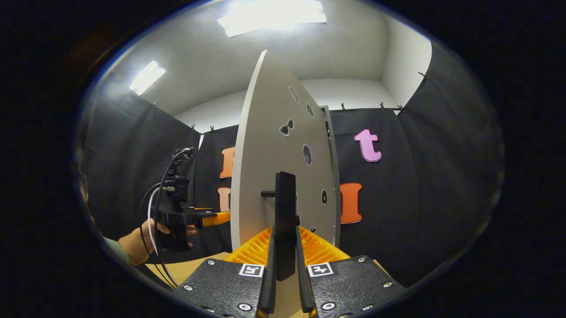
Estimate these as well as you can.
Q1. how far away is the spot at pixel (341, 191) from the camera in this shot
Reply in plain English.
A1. Along the camera's viewing axis, the spot at pixel (341, 191) is 62.9 cm out.

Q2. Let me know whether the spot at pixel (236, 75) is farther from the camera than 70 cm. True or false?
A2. true

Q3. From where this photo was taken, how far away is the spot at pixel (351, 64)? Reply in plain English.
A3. The spot at pixel (351, 64) is at a depth of 125.4 cm.

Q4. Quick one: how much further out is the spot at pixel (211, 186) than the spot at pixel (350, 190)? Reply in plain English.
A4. The extra depth of the spot at pixel (211, 186) over the spot at pixel (350, 190) is 26.9 cm.

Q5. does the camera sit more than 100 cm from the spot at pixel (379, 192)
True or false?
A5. false

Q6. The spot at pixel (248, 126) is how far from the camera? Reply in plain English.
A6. The spot at pixel (248, 126) is at a depth of 14.8 cm.

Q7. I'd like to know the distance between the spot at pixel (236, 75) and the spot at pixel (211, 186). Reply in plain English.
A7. In the real scene, the spot at pixel (236, 75) and the spot at pixel (211, 186) are separated by 174.7 cm, point to point.

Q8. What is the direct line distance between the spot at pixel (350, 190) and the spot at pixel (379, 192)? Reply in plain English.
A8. Going straight from the spot at pixel (350, 190) to the spot at pixel (379, 192) covers 15.3 cm.

